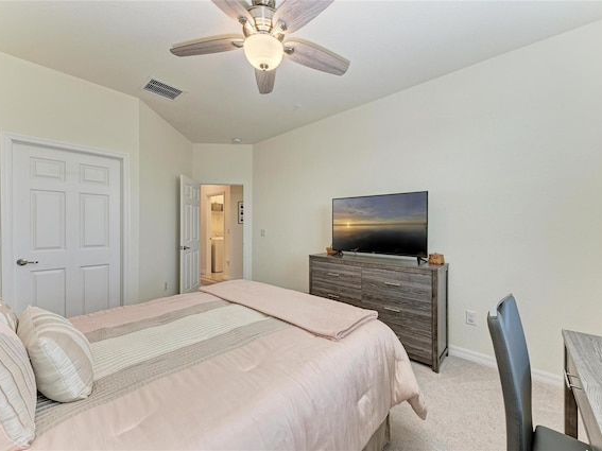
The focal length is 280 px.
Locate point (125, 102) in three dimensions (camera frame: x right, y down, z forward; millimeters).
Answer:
(-1944, -1372, 3168)

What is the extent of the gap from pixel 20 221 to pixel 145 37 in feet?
6.60

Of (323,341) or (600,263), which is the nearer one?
(323,341)

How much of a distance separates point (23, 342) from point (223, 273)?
20.4 ft

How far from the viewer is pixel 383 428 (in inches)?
58.0

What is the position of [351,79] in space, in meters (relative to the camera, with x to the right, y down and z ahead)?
(0.50, -1.43, 2.70)

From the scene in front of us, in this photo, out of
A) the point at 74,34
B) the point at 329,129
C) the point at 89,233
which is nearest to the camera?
the point at 74,34

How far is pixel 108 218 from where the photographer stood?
3.18 metres

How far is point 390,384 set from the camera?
4.60 ft

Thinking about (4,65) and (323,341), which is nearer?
(323,341)

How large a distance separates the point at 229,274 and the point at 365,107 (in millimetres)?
4662

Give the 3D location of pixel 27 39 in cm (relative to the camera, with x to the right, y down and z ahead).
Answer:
(-215, -146, 226)

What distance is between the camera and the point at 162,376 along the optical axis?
104cm

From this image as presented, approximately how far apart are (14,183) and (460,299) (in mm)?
4198

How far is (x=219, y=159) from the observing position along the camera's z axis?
16.0 feet

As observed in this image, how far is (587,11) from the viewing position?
1.83 meters

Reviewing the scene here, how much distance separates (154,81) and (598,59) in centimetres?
372

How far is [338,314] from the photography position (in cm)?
157

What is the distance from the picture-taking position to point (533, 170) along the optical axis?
2.17 meters

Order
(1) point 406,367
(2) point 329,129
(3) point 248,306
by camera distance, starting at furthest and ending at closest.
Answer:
(2) point 329,129 > (3) point 248,306 > (1) point 406,367

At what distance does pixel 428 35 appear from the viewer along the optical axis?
206 centimetres

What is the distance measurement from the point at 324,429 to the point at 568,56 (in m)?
2.97

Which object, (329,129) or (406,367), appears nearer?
(406,367)
